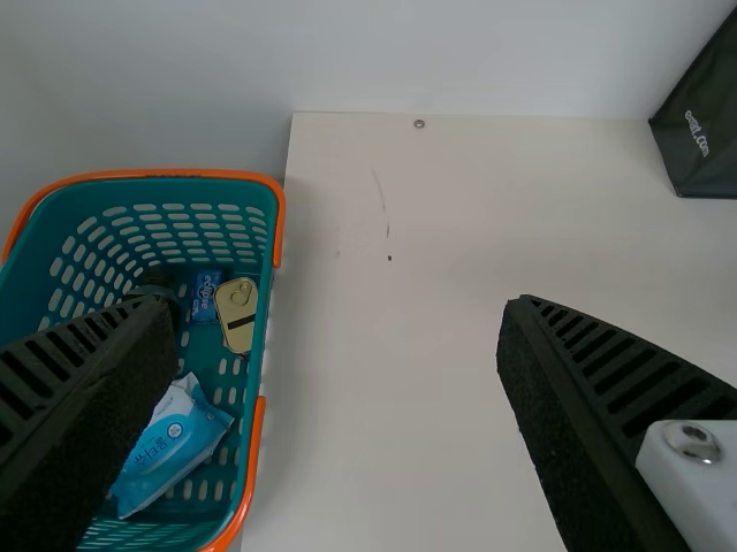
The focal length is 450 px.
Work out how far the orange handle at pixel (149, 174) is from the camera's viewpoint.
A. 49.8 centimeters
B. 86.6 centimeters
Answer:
A. 49.8 centimeters
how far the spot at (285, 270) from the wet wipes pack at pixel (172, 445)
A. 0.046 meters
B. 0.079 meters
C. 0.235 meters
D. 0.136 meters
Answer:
C. 0.235 meters
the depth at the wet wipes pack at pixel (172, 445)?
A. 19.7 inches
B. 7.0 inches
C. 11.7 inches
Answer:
A. 19.7 inches
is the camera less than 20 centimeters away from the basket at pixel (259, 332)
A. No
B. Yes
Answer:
A. No
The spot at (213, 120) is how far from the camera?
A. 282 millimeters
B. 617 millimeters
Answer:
B. 617 millimeters
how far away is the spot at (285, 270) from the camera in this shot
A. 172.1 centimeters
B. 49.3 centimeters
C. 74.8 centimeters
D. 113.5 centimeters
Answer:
B. 49.3 centimeters
